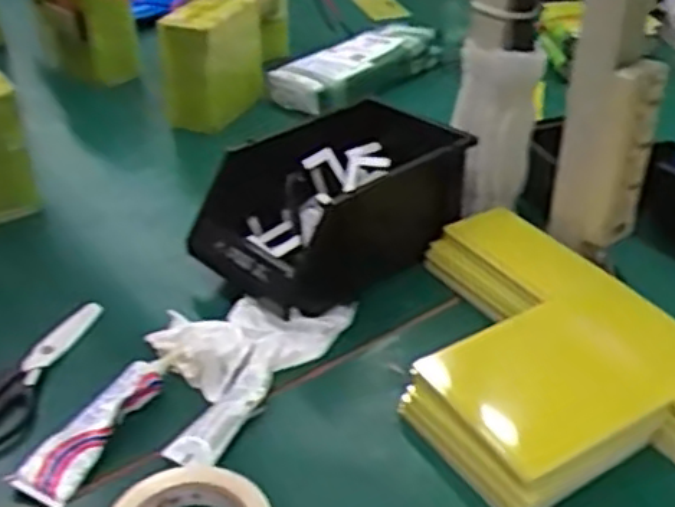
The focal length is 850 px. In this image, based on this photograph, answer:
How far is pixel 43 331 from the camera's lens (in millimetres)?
746

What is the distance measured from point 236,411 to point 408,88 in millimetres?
690

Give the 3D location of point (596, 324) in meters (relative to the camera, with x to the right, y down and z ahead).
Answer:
(0.211, 0.058, 0.695)

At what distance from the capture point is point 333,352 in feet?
2.440

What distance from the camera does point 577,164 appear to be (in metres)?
0.795

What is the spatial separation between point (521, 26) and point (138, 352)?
17.50 inches

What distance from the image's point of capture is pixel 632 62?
727 millimetres

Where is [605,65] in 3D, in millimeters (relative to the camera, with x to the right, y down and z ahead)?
(231, -162, 738)

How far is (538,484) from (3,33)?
92.4 centimetres

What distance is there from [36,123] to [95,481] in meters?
0.723

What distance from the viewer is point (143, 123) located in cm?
111.3

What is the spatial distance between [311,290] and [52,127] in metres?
0.608

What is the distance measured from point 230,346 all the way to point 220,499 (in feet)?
0.471

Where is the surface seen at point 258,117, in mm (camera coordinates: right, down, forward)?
(-102, -174, 1088)

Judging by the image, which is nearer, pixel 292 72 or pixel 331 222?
pixel 331 222

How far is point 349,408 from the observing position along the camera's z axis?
69.1 cm

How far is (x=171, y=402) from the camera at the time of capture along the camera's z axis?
2.225 feet

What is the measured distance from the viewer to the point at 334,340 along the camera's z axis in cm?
75.4

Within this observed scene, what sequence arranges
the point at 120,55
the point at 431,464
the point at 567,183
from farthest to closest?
the point at 120,55
the point at 567,183
the point at 431,464

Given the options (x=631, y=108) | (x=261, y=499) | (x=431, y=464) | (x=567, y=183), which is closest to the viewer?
(x=261, y=499)

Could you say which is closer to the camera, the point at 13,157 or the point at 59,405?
the point at 59,405

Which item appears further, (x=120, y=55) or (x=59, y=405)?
(x=120, y=55)

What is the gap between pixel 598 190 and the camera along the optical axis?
2.568 ft
